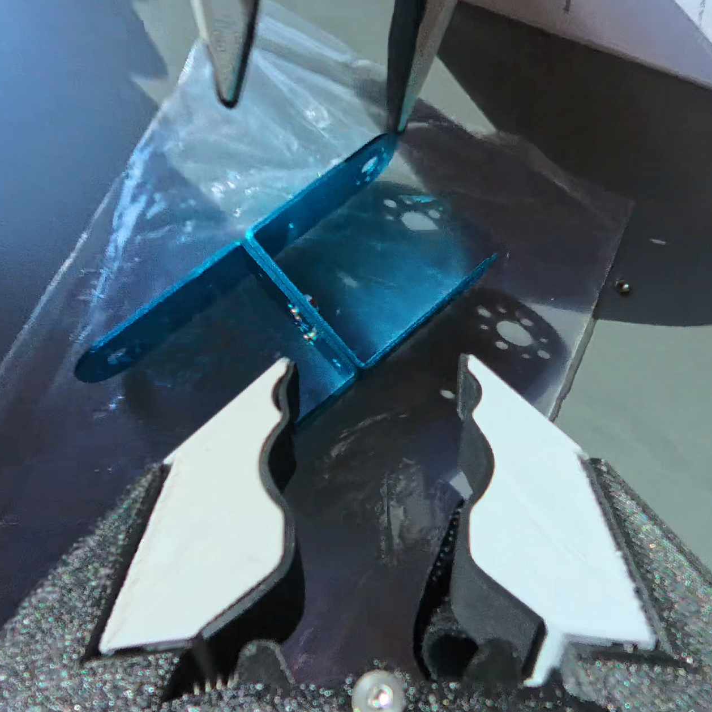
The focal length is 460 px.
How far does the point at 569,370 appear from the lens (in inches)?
6.80

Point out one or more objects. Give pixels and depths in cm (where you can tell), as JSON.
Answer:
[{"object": "blue anodised metal bracket assembly", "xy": [294, 292], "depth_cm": 14.4}, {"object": "clear plastic sheet", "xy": [570, 228]}]

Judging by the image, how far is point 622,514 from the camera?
7.4 centimetres

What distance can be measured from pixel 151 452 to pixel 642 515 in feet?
0.471

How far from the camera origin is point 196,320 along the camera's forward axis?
165 millimetres

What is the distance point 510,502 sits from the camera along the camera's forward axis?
78mm

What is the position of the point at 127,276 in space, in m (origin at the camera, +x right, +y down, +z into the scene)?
(-0.078, -0.025, 0.167)

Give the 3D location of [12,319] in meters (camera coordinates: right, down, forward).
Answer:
(-0.113, -0.010, 0.161)

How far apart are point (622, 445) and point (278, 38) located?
20.4 cm

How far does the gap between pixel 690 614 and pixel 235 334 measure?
5.76 inches

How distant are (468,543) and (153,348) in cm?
12.9

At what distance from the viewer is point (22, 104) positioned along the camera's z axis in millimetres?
177

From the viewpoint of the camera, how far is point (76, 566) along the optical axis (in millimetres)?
70

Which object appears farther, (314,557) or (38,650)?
(314,557)

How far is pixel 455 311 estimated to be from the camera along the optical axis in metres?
0.174

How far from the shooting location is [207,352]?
0.163 metres
